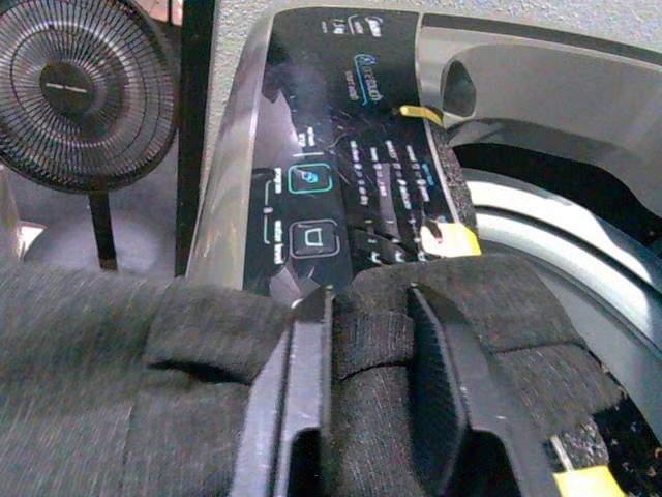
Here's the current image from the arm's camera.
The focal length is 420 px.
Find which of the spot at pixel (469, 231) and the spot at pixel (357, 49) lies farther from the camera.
The spot at pixel (357, 49)
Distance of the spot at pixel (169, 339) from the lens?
About 10.1 centimetres
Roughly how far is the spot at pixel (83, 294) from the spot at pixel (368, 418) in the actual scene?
About 7.5 centimetres
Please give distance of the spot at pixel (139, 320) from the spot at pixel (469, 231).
About 12.3 centimetres
